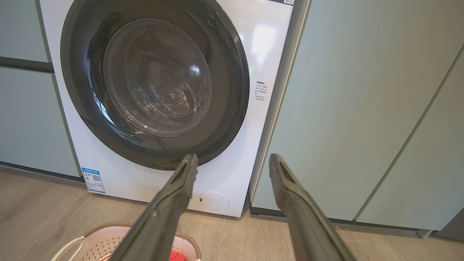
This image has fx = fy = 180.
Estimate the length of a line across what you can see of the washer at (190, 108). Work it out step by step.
True size ~ 61.1 cm
Endpoints: (63, 108), (268, 108)
Size in pixels = 268 - 63 = 205 px
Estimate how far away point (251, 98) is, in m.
0.48
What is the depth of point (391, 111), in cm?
50.3
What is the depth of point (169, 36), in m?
0.43
